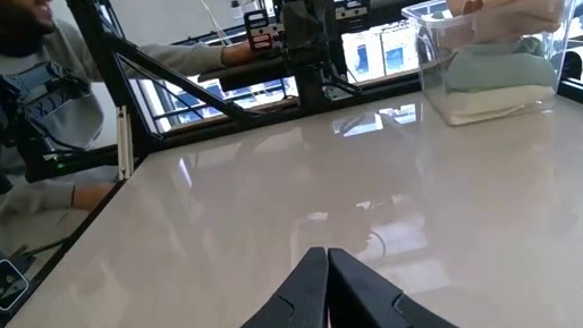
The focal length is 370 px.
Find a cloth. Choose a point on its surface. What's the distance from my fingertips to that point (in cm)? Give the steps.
Where the fingertips would meet: at (330, 262), depth ≈ 10.9 cm
Cloth: at (488, 66), depth ≈ 48.6 cm
Ahead = object depth − fingertip depth = 48.6 − 10.9 = 37.7 cm
Right of the fingertips ≈ 24.8 cm
Down from the fingertips ≈ -19.7 cm
Straight-line distance = √(ahead² + right² + down²) = √(37.7² + 24.8² + (-19.7)²) = 49.2 cm
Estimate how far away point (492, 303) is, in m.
0.264
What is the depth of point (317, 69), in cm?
69.1
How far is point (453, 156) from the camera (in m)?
0.460
